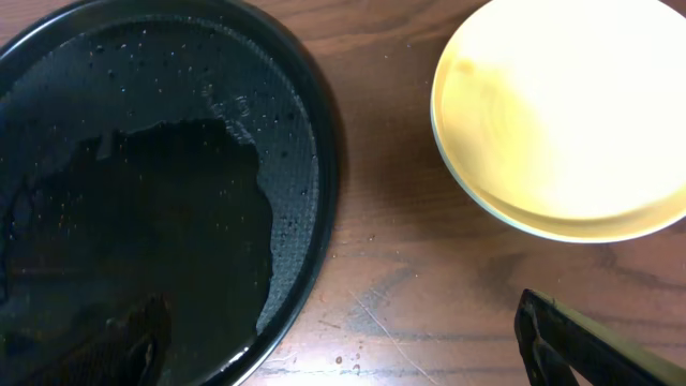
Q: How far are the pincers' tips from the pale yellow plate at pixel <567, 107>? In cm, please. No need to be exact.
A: 25 centimetres
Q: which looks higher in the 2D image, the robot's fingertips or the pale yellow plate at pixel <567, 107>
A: the pale yellow plate at pixel <567, 107>
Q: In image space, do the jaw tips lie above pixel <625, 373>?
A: yes
